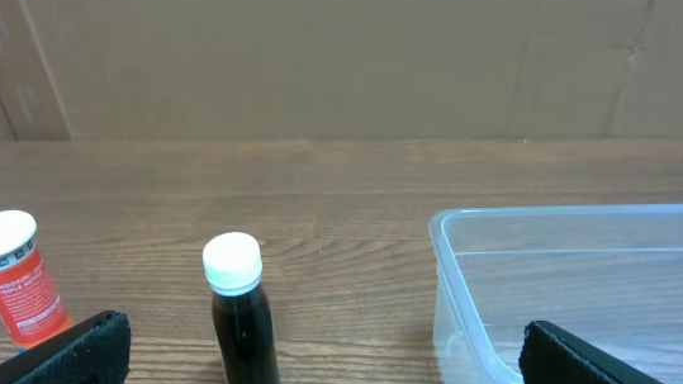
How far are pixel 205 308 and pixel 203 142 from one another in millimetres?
347

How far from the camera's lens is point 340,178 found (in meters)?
0.52

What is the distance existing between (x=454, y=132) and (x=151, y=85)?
44.5cm

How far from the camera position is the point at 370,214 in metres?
0.44

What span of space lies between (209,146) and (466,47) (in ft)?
1.26

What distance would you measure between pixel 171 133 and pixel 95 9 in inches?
7.44

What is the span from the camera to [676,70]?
57.0 centimetres

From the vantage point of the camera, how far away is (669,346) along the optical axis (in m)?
0.30

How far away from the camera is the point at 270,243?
0.40 metres

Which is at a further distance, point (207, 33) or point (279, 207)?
point (207, 33)

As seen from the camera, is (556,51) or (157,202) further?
(556,51)

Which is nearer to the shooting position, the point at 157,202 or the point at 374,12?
the point at 157,202

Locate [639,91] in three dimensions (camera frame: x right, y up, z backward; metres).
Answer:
(0.415, 0.140, -0.585)

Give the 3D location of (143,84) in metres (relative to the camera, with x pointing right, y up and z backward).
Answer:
(-0.284, 0.155, -0.576)

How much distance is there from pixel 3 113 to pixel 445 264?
0.70m

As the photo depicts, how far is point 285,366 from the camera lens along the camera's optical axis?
11.04 inches

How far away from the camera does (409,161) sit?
555 mm

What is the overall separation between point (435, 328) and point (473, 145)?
0.36 m

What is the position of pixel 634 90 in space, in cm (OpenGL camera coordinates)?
(40.7, 14.1, -58.4)

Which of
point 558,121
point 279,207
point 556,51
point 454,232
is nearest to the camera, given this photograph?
point 454,232

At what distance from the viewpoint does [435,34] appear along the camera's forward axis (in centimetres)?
54.4

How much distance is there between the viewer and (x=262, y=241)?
403 millimetres

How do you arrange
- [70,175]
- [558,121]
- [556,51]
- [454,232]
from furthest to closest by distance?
[558,121], [556,51], [70,175], [454,232]
